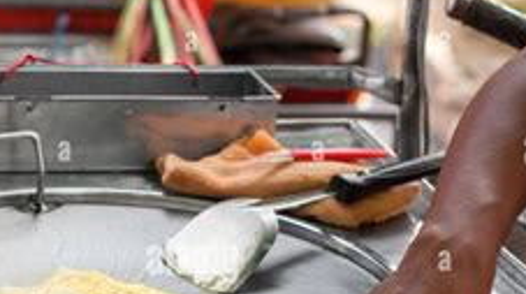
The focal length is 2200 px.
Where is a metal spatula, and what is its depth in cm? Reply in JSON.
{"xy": [258, 225], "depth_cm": 203.4}
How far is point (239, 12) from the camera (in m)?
3.859
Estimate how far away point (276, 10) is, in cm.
386.2
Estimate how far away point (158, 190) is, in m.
2.215
